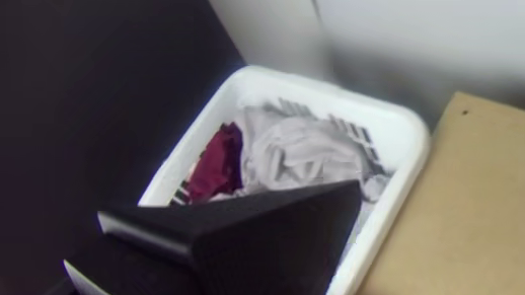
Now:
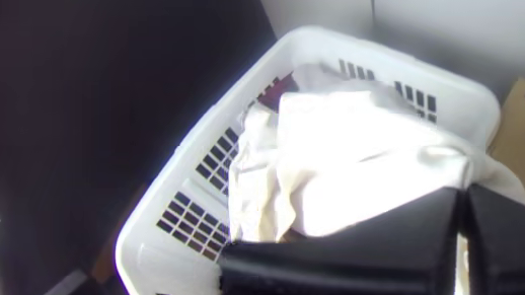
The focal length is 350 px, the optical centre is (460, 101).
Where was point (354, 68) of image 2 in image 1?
[292, 105]
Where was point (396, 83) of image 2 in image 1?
[330, 116]
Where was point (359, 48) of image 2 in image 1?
[290, 82]
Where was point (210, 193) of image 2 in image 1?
hidden
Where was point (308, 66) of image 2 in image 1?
[249, 109]
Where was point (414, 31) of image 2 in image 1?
[365, 53]
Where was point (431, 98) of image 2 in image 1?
[363, 129]
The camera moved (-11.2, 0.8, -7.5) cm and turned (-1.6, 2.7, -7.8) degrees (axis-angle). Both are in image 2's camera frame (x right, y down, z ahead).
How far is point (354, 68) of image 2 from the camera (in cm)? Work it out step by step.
Match in image 1: (292, 105)
Lens distortion: too large to triangulate
Depth ~ 58.9 cm
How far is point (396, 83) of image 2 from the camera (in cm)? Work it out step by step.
Match in image 1: (330, 116)
Lens distortion: too large to triangulate
Depth ~ 55.9 cm
